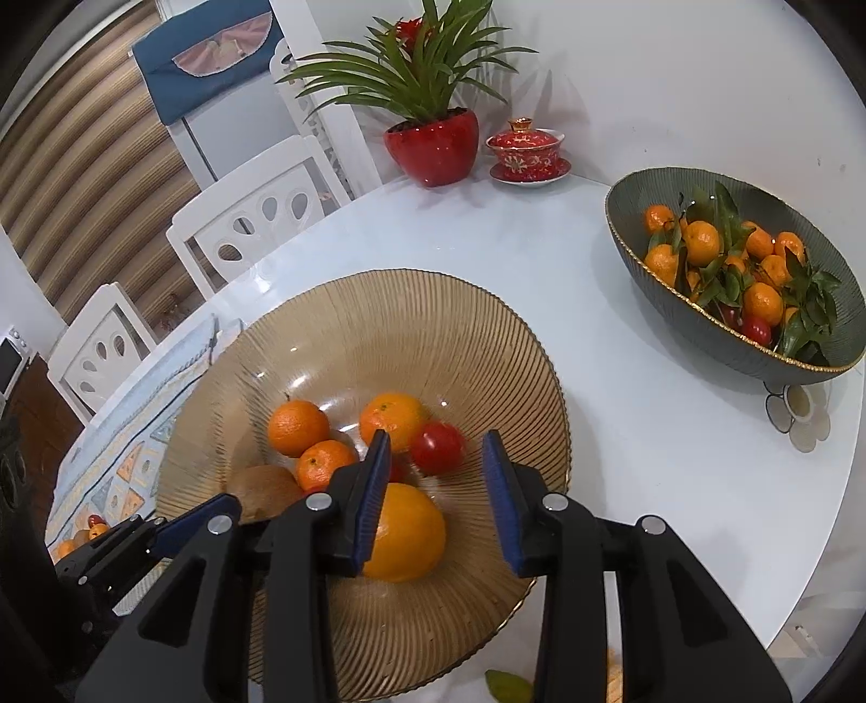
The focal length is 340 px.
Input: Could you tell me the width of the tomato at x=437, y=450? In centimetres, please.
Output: 3.1 centimetres.
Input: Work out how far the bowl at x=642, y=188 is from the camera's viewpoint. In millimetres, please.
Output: 244 millimetres.
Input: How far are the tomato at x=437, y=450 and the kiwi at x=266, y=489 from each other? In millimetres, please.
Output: 106 millimetres.
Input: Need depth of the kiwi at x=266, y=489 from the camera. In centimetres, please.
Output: 16.9 centimetres.
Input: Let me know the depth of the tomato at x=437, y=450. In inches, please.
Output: 7.1 inches.
